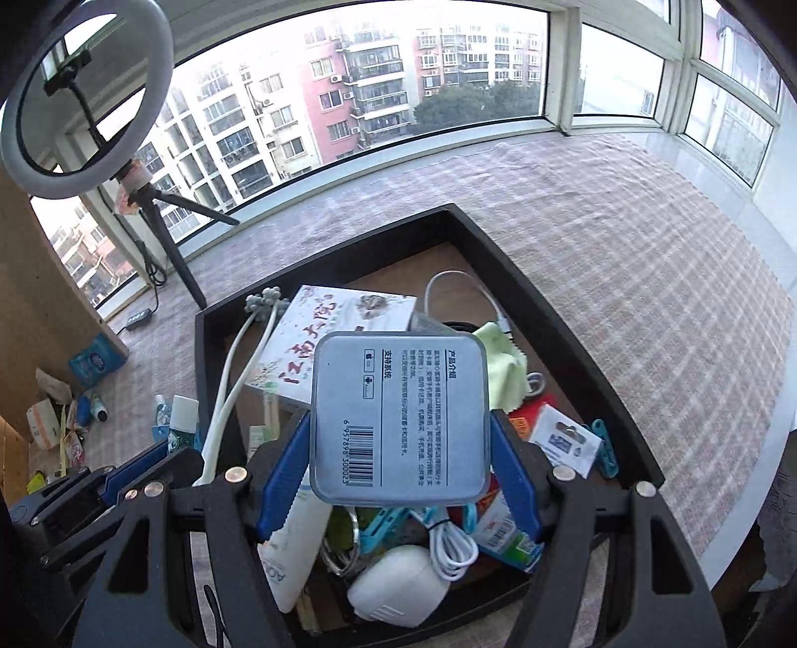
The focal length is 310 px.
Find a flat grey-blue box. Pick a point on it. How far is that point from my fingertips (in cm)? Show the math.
Where the fingertips would meet: pixel (402, 416), depth ≈ 12.9 cm
Flat grey-blue box: pixel (399, 416), depth ≈ 10.9 cm
Ahead = object depth - fingertip depth = 10.9 - 12.9 = -2.0 cm
Right of the fingertips ≈ -0.1 cm
Down from the fingertips ≈ -0.5 cm
Total distance = √(ahead² + right² + down²) = √((-2.0)² + (-0.1)² + (-0.5)²) = 2.1 cm
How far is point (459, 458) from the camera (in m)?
0.104
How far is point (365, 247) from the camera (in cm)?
32.0
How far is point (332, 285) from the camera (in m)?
0.334
